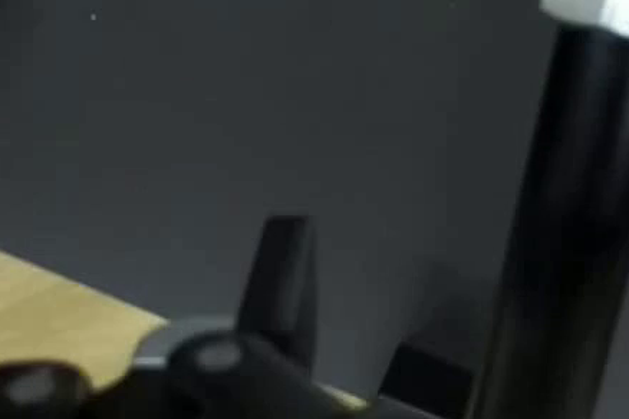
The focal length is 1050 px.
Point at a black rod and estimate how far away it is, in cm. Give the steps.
Location: (613, 75)
Edges: (509, 248), (627, 276)
Size in the image = √((627 - 509)² + (276 - 248)²) = 121 px
True size ≈ 1.8 cm
Distance = focal length · true size / size in the image = 1050 · 1.8 / 121 = 15.6 cm
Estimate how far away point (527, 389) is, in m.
0.165
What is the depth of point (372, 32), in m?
0.385
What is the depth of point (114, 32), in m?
0.411
